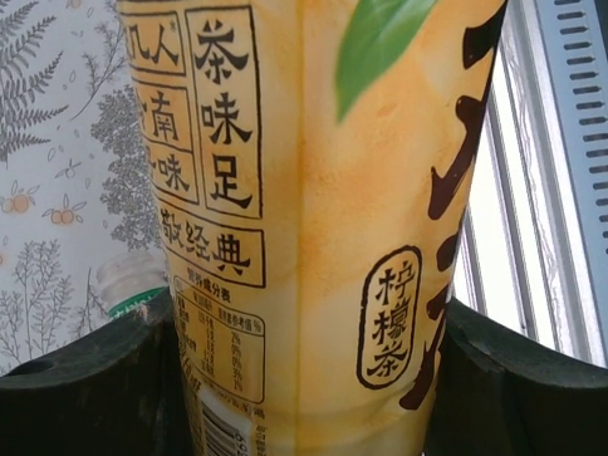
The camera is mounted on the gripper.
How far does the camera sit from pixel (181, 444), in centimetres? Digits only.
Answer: 10
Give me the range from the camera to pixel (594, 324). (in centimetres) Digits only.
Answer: 32
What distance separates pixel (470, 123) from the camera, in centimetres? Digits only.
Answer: 6
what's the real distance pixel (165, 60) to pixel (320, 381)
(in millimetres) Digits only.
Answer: 49
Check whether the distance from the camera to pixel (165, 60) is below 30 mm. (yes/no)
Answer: no
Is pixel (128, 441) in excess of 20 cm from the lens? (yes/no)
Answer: no
